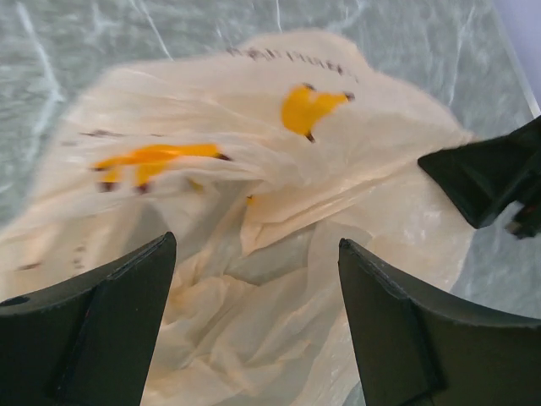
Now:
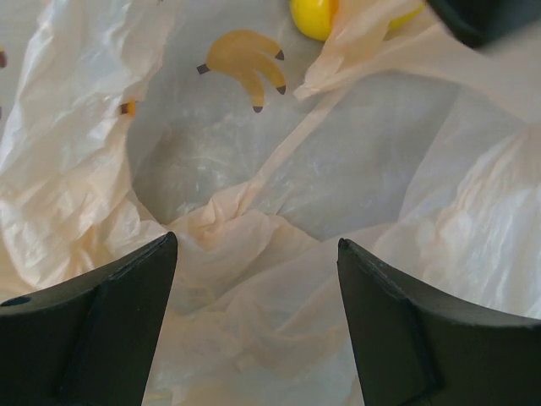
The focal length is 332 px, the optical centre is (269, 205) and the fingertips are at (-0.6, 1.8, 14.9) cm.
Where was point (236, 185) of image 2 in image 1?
[191, 257]
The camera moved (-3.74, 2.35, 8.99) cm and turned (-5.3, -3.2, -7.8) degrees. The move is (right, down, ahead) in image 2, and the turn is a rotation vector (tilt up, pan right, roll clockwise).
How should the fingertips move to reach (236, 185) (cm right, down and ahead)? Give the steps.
Match in image 1: (191, 257)
Lens distortion: small
Without the rotation = (191, 257) rotated by (5.3, 3.2, 7.8) degrees = (207, 216)
Parallax in y = 216 - 185 = 31 px
Pixels from centre = 216 - 205 = 11 px
Depth = (focal length * move down - pixels from centre * move ahead) / parallax = (332 * 2.35 - 11 * 8.99) / 31 = (780.2 - 98.89) / 31 = 681.31 / 31 = 22.0 cm
Right of the camera = (x - centre x) * depth / focal length = (236 - 269) * 22.0 / 332 = -2.2 cm
Down from the camera = (y - centre y) * depth / focal length = (185 - 205) * 22.0 / 332 = -1.3 cm
Offset = (right, down, depth) - fingertips = (-2.2, -1.3, 22.0) - (-0.6, 1.8, 14.9) = (-1.6, -3.1, 7.1) cm
Between the fingers? no
